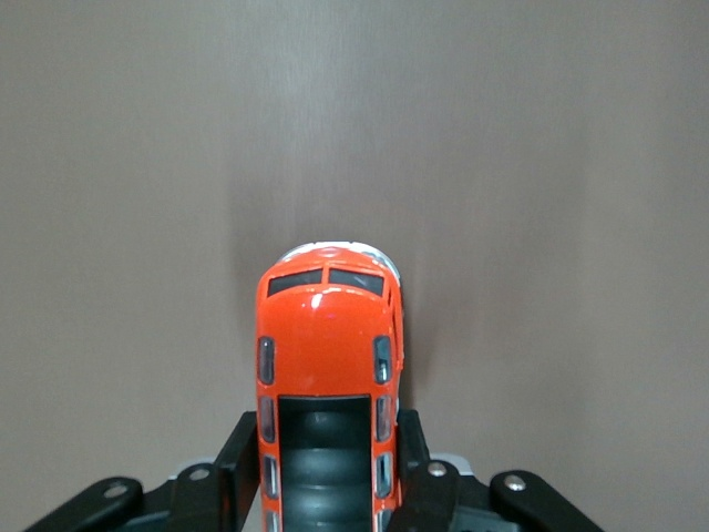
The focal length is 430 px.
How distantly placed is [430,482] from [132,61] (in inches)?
7.28

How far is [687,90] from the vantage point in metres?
0.16

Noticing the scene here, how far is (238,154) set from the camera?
17.1cm

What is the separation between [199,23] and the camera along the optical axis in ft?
0.55

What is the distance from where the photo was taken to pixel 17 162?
0.17m

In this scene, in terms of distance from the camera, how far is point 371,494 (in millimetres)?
125

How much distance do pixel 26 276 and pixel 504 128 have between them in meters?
0.20

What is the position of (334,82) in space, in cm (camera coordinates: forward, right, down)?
(16.7, -0.9, -7.4)

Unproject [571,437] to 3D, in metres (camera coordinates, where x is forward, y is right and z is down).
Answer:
(0.177, 0.088, 0.069)

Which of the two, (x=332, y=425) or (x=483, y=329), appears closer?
(x=332, y=425)

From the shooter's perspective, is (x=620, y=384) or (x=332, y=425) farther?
(x=620, y=384)

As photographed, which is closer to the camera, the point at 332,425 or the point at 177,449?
the point at 332,425

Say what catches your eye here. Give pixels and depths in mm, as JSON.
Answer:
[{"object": "bus", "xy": [327, 333], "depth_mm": 122}]

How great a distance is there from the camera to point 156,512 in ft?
0.35

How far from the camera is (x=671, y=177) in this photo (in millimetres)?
167

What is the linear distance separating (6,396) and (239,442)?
0.12 m

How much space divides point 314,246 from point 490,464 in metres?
0.12

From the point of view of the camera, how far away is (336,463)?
0.409 ft
